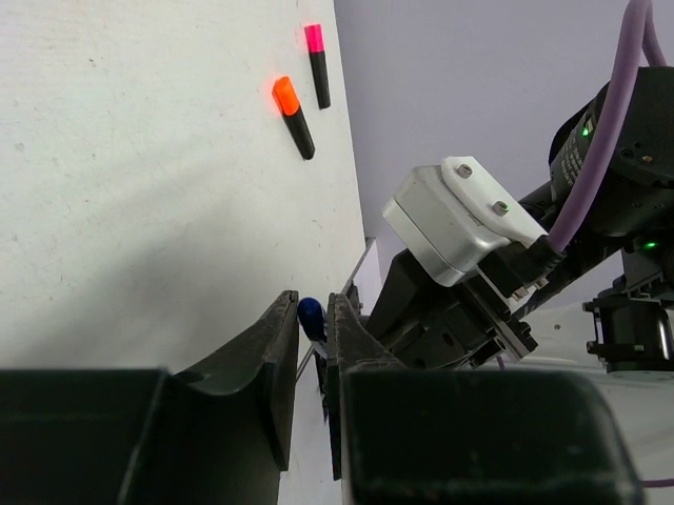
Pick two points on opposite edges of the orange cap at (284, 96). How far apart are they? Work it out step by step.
Real size ≈ 3.9 cm
Edges: (278, 79), (292, 114)
Apparent size = √((292 - 278)² + (114 - 79)²) = 38 px
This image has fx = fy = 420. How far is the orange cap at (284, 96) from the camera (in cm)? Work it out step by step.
Depth = focal length × real size / apparent size = 420 × 3.9 / 38 = 43.1 cm
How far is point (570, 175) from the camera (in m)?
0.19
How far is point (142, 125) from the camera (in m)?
0.27
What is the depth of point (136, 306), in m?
0.26
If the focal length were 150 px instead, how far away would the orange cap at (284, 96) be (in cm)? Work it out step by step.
Depth = focal length × real size / apparent size = 150 × 3.9 / 38 = 15.4 cm
